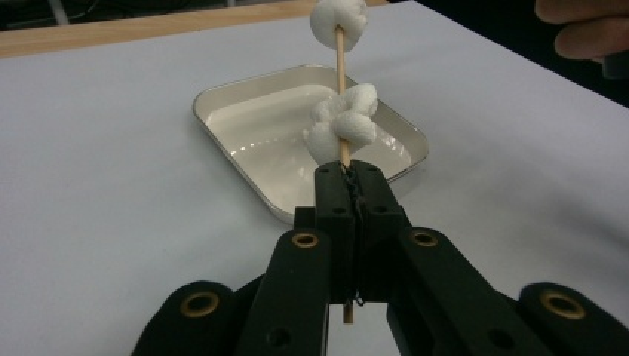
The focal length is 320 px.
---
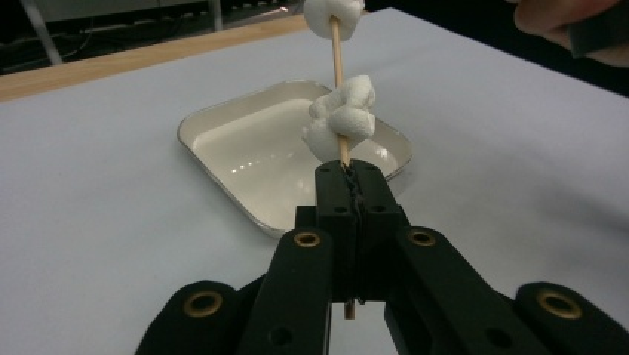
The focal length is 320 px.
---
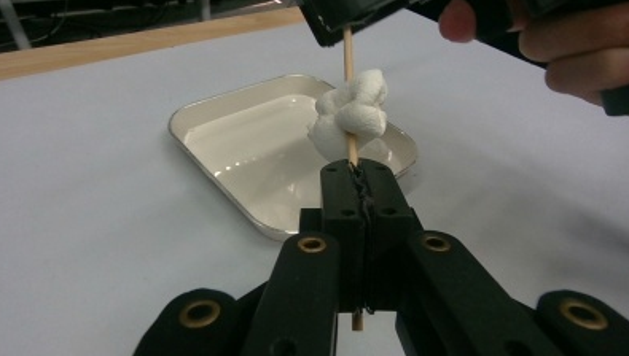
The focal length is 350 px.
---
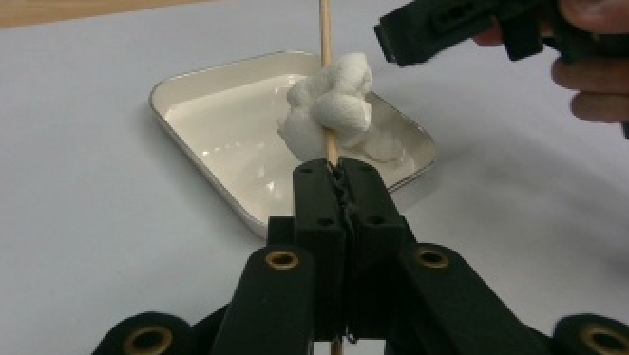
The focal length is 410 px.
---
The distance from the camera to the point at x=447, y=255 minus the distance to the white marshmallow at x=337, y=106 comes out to -4.8 centimetres.
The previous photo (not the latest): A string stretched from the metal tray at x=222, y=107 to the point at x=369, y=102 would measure 20.0 centimetres.
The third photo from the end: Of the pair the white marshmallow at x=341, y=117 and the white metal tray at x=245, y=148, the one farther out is the white metal tray.
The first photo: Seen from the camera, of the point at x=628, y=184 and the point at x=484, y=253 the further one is the point at x=628, y=184.
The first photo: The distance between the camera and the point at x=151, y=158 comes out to 22.8 centimetres.
